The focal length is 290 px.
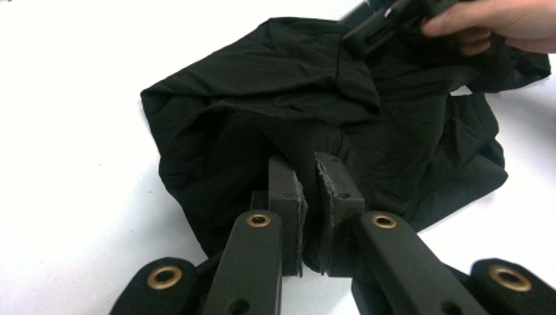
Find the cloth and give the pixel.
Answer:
(315, 84)

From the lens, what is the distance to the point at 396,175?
0.199m

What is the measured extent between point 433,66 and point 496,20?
5.1cm

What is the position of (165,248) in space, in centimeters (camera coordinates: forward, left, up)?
(15.0, 5.9, -4.8)

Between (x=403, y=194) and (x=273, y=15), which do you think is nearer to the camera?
(x=403, y=194)

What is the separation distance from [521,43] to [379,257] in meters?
0.275

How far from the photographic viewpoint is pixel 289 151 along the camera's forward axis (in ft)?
0.374

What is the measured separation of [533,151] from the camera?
0.842 ft

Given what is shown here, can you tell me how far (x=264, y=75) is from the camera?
23.5cm

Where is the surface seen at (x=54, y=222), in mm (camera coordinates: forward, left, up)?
(148, 117, -34)

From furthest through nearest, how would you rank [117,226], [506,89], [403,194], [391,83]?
[506,89] > [391,83] > [403,194] > [117,226]

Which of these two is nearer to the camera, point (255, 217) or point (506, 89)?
point (255, 217)

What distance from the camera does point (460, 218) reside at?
7.69 inches

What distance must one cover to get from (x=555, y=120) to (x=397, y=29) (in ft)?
0.679

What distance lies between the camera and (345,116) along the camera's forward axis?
22.7 centimetres

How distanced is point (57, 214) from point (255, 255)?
5.72 inches

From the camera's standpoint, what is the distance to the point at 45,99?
19.7cm

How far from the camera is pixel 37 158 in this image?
0.553 feet
